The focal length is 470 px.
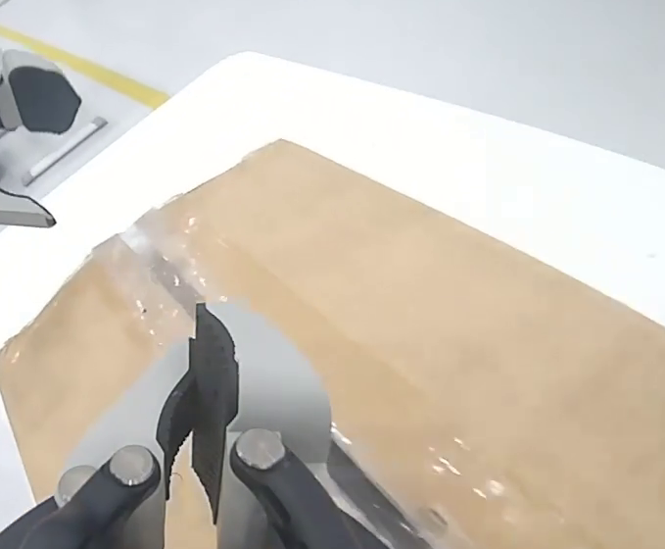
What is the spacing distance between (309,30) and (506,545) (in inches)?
86.28

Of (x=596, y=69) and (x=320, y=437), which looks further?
(x=596, y=69)

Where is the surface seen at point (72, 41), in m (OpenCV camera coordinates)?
(-1.582, -1.462, 2.754)

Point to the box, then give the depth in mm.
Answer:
(475,392), 182 mm

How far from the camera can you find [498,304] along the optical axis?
207mm

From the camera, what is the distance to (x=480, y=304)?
0.684 ft

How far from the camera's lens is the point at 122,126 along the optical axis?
1.951m

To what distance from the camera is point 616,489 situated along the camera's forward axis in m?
0.158

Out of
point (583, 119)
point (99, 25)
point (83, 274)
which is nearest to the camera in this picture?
point (83, 274)

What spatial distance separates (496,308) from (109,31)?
10.368 feet

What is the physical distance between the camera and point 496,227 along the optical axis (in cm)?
44.8

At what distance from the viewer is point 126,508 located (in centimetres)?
6.8

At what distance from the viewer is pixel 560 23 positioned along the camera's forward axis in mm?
1716

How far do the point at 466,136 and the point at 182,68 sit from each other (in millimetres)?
1974

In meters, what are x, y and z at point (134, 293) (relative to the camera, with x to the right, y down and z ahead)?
(-0.108, 0.009, 0.240)

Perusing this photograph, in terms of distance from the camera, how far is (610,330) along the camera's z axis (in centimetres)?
19.3

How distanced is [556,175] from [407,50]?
59.06 inches

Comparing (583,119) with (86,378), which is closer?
(86,378)
